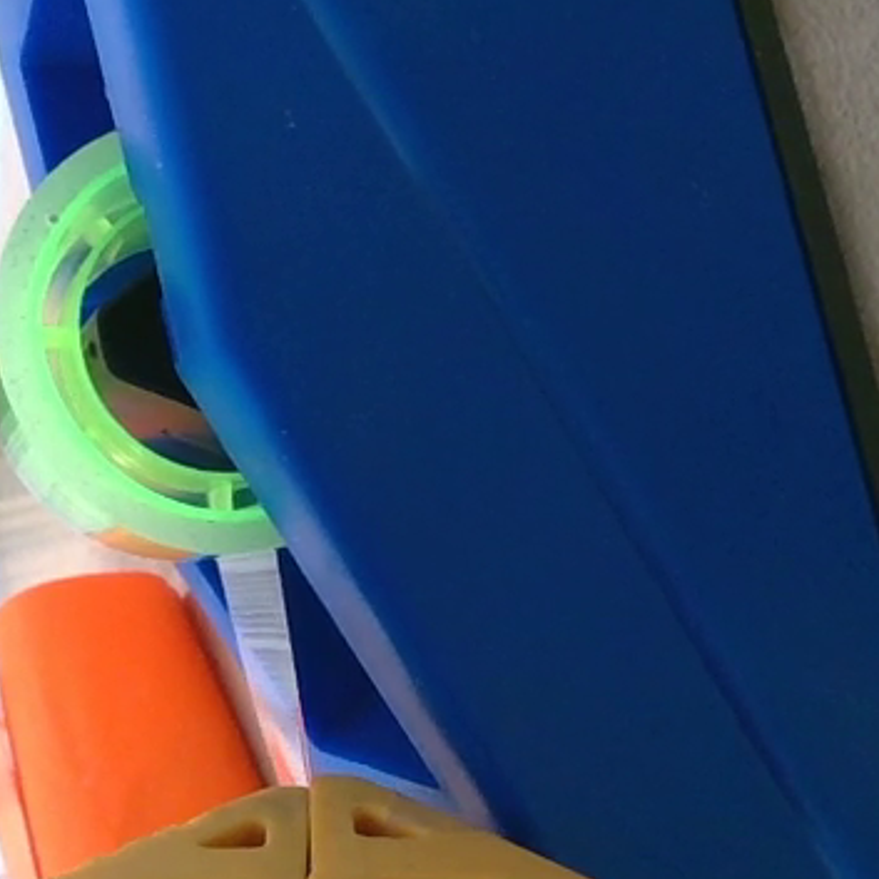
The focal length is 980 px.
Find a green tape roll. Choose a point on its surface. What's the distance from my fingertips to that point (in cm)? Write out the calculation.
Where the fingertips would meet: at (317, 825), depth ≈ 9.4 cm
Green tape roll: at (73, 362), depth ≈ 8.6 cm
Forward = object depth - fingertip depth = 8.6 - 9.4 = -0.8 cm
Right of the fingertips ≈ -2.2 cm
Down from the fingertips ≈ -4.4 cm
Straight-line distance = √(forward² + right² + down²) = √((-0.8)² + (-2.2)² + (-4.4)²) = 5.0 cm
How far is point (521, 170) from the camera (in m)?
0.084
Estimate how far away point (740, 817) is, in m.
0.087
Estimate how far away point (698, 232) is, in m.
0.090
